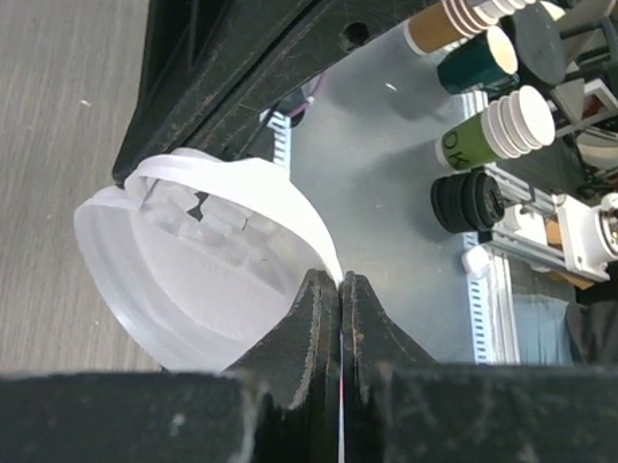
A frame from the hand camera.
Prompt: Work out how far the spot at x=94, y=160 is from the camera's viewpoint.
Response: Approx. 47.0 cm

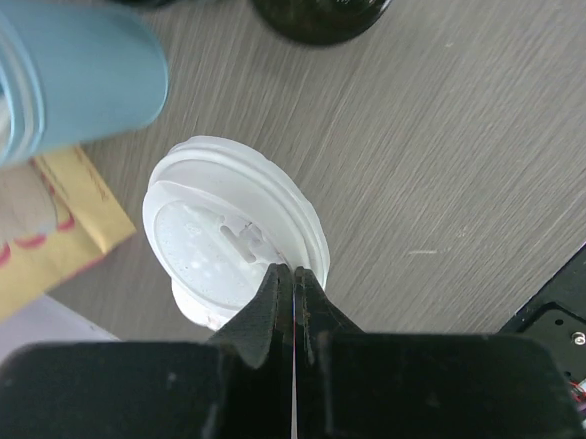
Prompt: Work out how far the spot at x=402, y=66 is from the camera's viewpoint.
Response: Approx. 29.5 cm

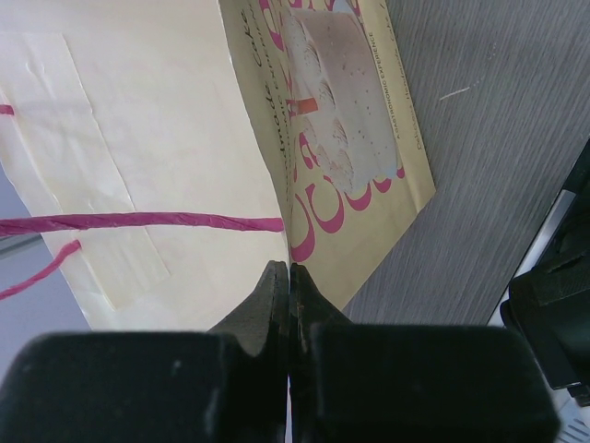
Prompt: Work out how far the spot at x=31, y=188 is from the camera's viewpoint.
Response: Approx. 27.9 cm

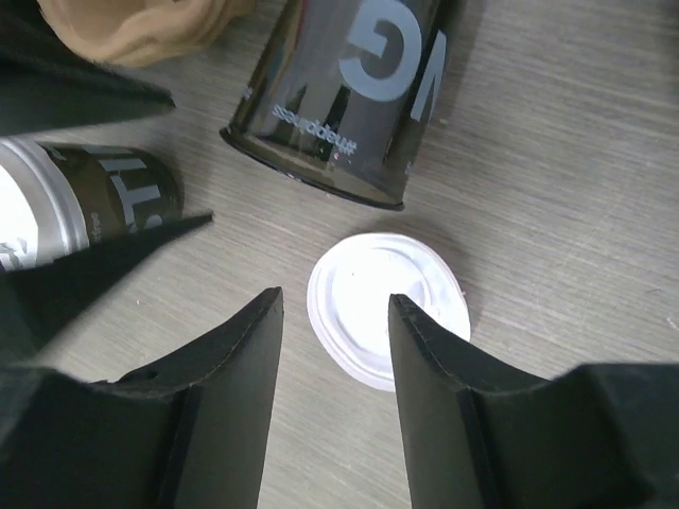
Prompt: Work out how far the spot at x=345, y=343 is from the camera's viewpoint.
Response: Approx. 25.3 cm

